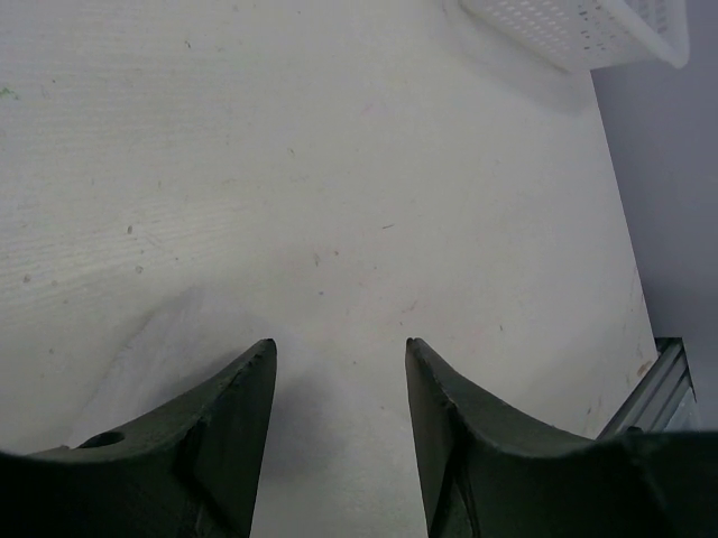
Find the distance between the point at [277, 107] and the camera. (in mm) I'd estimate 256 millimetres.
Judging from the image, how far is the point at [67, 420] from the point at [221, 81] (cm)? I'd say 18 centimetres.
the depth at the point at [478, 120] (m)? 0.38 metres.
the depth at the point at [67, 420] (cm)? Close to 18 centimetres.
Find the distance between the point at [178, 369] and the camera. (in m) Its depth is about 0.21 metres.
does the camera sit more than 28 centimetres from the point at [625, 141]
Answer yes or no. yes
